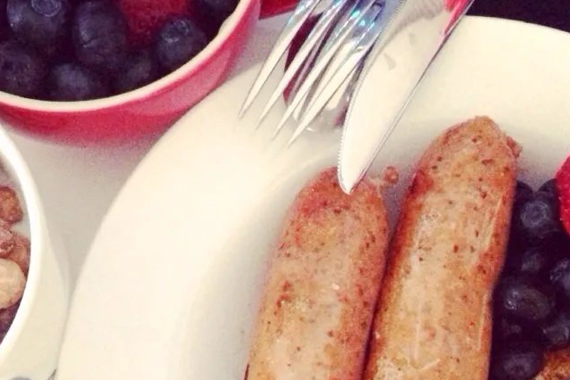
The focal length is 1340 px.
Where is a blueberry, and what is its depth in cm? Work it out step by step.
Position in the image: (99, 36)
Endpoints: (91, 1), (109, 74)
Apparent span = √((109 - 91)² + (74 - 1)²) = 75 px
Physical span ≈ 1.7 cm
Distance from the camera = focal length · physical span / apparent span = 1340 · 1.7 / 75 = 30.4 cm
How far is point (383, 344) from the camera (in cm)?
32.1
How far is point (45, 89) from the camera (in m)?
0.300
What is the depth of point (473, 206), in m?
0.323
